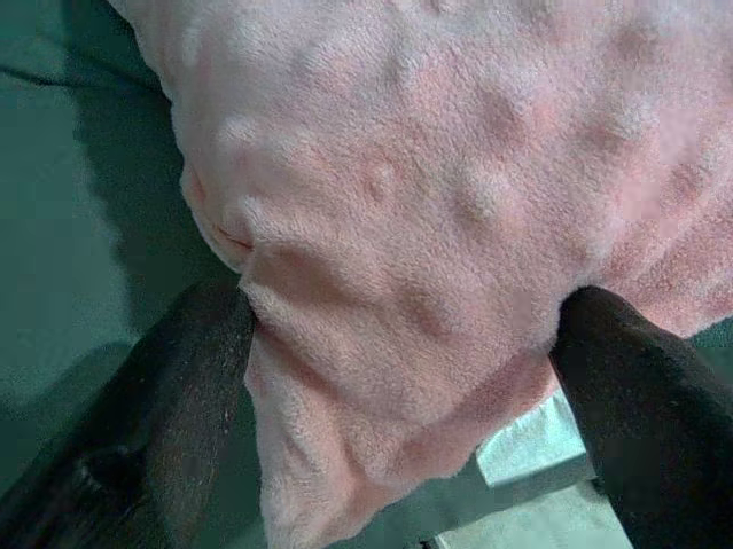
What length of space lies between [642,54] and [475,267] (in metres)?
0.05

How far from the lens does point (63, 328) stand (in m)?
0.16

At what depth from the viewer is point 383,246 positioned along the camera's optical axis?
0.08 meters

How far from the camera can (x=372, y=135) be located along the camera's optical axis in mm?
82

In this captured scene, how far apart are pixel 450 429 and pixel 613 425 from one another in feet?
0.11

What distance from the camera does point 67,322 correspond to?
0.16 metres

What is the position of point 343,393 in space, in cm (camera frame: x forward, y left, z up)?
(9.7, 0.5, -2.5)

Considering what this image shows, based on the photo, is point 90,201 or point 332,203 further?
point 90,201

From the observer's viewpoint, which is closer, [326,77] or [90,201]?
[326,77]

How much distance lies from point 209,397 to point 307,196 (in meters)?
0.04

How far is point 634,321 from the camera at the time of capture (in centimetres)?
7.9

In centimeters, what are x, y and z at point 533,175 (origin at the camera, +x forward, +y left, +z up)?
(7.9, -2.8, 1.7)

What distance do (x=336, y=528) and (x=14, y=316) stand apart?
0.13 m

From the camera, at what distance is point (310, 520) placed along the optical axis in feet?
0.36

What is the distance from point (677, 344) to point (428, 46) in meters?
0.06

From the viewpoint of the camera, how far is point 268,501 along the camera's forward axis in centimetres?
11.0

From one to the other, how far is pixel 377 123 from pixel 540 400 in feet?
0.23

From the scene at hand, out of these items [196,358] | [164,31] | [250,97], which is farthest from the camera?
[164,31]

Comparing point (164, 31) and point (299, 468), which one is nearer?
point (299, 468)

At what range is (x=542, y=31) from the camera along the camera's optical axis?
0.08 metres

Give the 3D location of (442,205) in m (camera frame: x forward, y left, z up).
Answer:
(0.081, -0.013, 0.012)

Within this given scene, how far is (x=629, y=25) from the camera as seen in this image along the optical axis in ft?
0.25

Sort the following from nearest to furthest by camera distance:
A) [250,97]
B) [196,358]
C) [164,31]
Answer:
1. [196,358]
2. [250,97]
3. [164,31]
